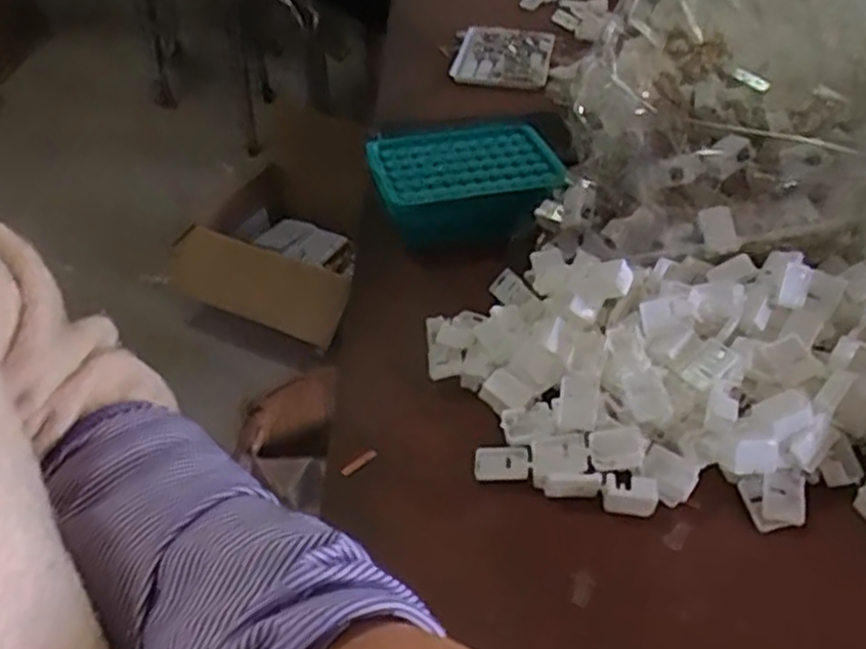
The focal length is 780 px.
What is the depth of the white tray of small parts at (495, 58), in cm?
81.8
